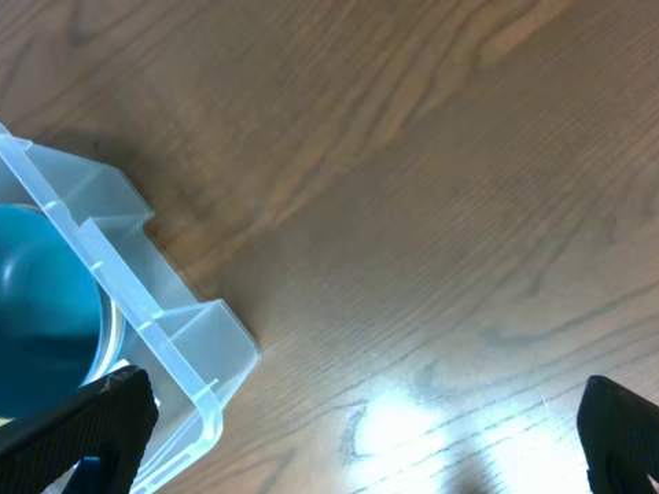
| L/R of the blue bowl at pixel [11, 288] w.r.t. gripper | left |
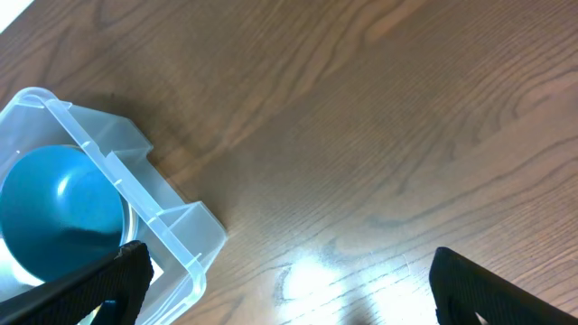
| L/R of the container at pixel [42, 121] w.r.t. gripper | left |
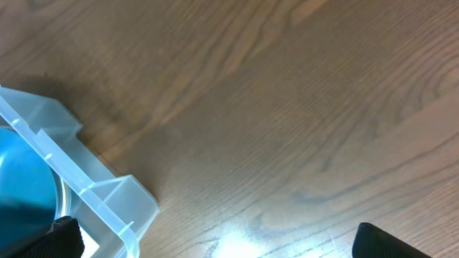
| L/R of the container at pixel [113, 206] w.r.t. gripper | left |
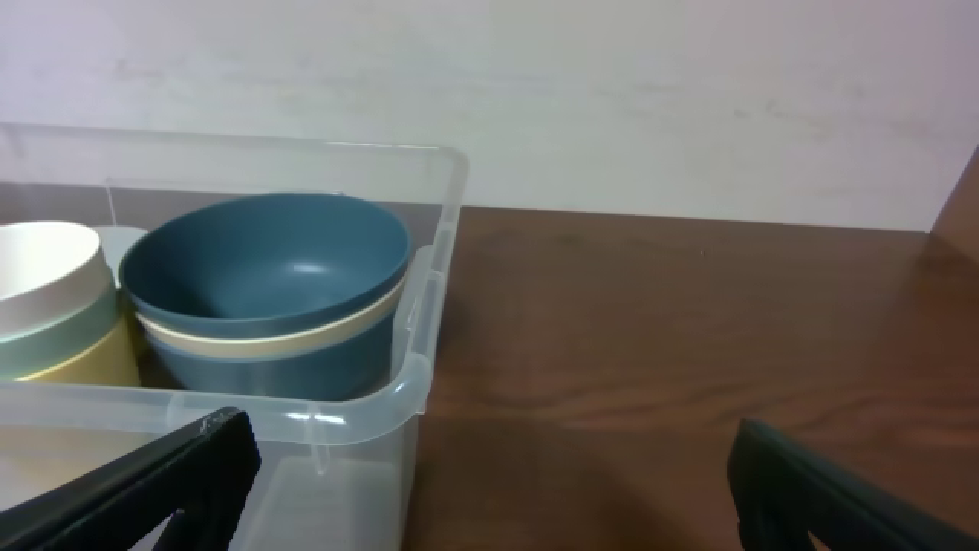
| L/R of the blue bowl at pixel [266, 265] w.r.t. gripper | left |
